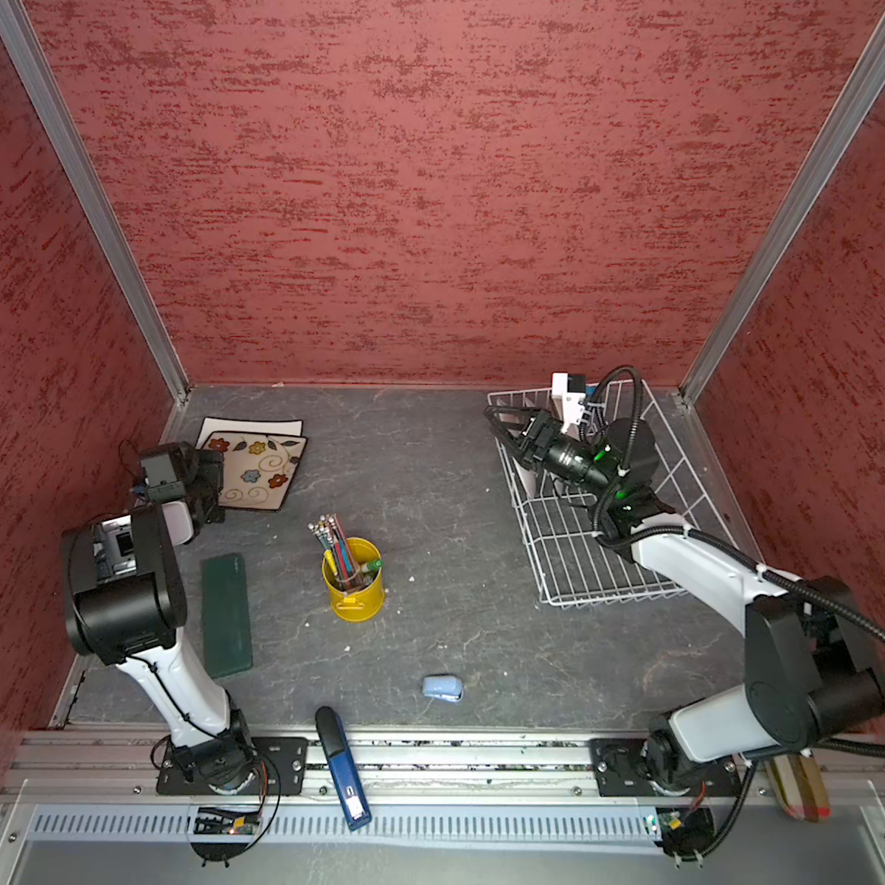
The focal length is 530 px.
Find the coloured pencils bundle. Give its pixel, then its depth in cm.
(338, 554), 81.9 cm
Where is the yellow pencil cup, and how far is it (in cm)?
(356, 589), 81.1 cm
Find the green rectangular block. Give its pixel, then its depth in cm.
(223, 595), 90.5 cm
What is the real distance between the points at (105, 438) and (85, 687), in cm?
42.5
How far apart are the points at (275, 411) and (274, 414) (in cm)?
1.1
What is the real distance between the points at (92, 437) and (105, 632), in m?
0.555
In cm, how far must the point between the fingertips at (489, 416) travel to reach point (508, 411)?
5.8
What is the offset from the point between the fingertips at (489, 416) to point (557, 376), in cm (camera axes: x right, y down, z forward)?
9.4, -5.6, -2.1
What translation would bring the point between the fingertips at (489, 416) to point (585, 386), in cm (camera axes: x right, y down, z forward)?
13.3, -4.2, -2.6
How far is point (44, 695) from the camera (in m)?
0.820
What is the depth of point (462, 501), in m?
1.050
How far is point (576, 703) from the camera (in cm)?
81.9
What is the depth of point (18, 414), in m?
0.765
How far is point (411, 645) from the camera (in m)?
0.867
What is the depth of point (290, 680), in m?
0.833
